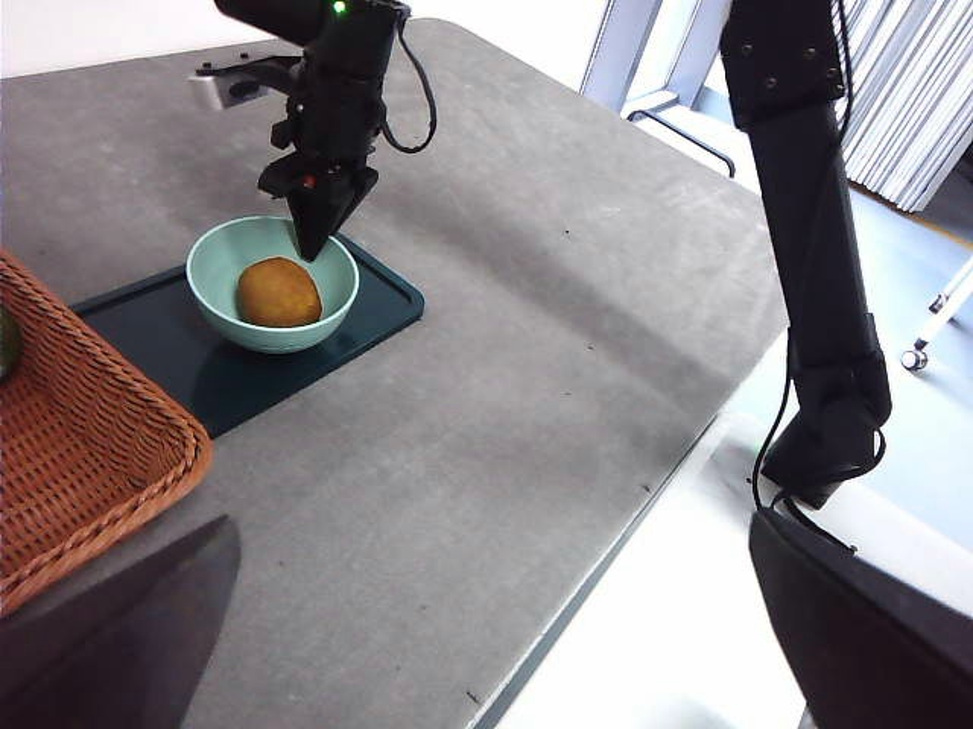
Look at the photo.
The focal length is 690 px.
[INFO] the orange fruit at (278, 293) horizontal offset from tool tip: Left 16.7 cm
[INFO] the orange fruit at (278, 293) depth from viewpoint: 52.5 cm
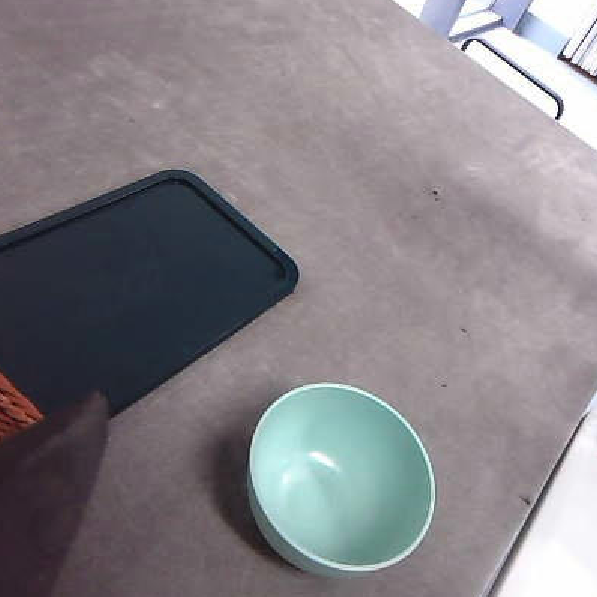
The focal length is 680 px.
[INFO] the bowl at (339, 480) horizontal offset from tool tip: Left 1.7 cm
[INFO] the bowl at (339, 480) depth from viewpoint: 46.8 cm
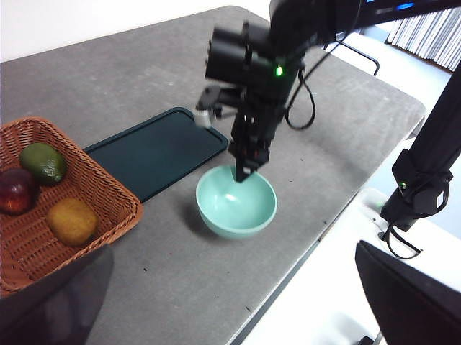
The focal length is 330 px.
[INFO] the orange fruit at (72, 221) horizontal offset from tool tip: Left 22.5 cm
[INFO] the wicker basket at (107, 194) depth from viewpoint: 50.0 cm
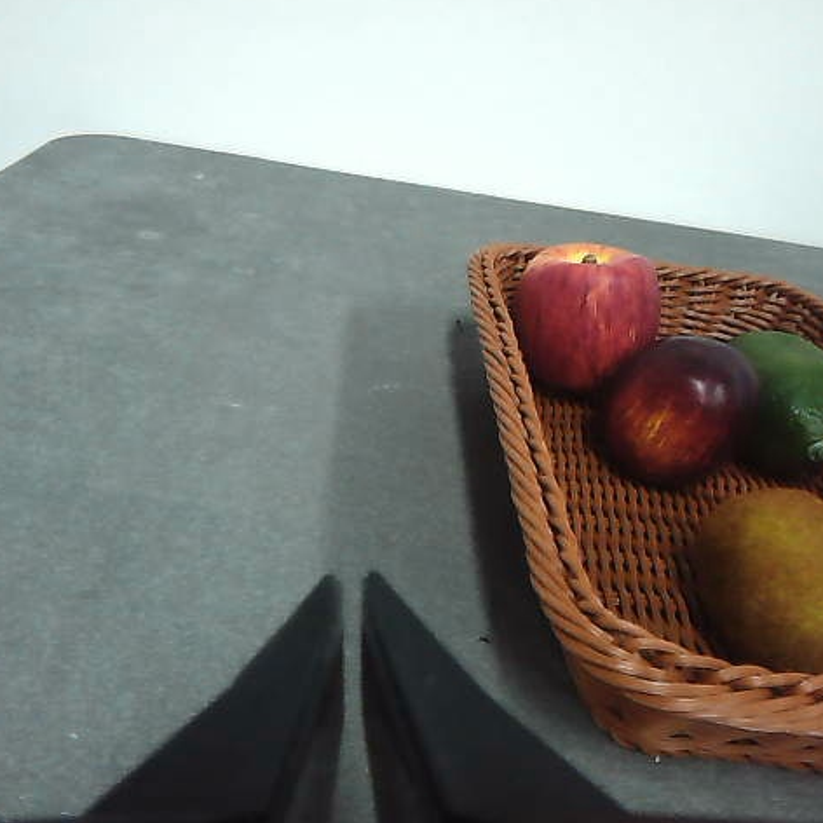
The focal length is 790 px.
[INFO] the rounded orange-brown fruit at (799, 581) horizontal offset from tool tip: Right 14.2 cm
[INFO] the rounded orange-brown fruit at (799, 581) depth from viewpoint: 25.6 cm
